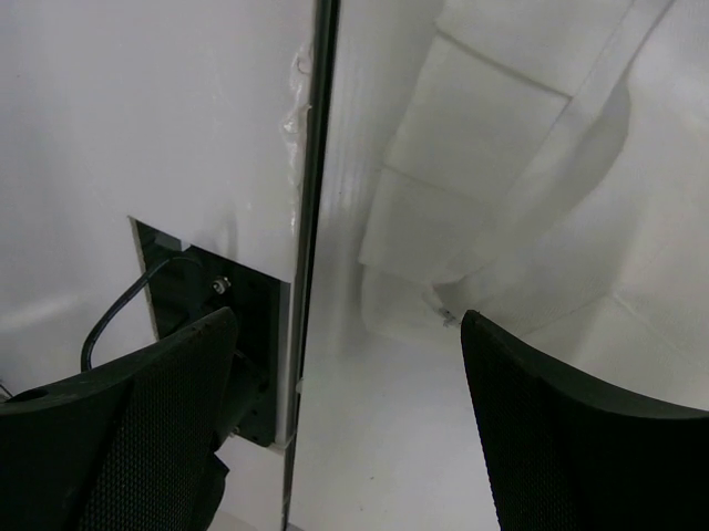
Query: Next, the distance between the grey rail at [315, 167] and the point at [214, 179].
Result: 64 mm
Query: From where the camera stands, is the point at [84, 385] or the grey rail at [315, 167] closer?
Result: The point at [84, 385]
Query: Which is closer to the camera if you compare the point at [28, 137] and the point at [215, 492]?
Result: The point at [215, 492]
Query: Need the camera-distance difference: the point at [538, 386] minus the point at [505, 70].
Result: -83 mm
